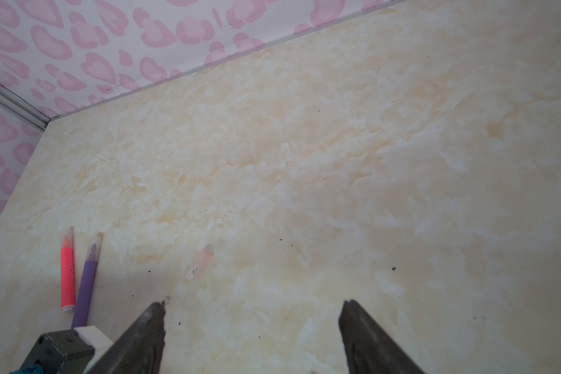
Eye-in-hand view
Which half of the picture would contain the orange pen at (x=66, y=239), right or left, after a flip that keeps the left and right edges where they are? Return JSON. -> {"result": "left"}
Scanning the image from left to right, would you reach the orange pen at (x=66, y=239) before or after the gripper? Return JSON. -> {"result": "before"}
